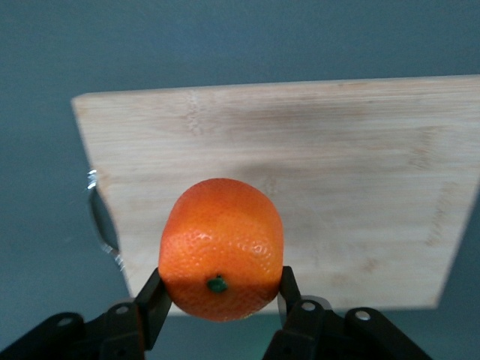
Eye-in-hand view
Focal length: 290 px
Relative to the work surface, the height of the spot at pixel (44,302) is 0.0 cm.
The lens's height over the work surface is 23.8 cm.
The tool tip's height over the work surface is 11.7 cm.
